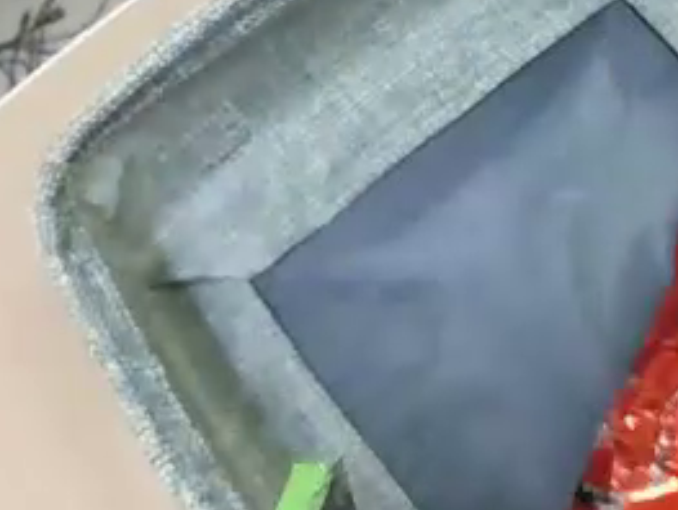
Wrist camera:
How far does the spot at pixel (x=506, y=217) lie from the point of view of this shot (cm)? Roughly 31.0 centimetres from the viewpoint.
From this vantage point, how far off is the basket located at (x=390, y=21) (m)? 0.282 metres.
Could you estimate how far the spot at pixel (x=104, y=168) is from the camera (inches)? Roughly 11.0 inches from the viewpoint.
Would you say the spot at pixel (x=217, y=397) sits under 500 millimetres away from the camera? Yes.
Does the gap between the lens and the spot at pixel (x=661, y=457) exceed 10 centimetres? Yes.
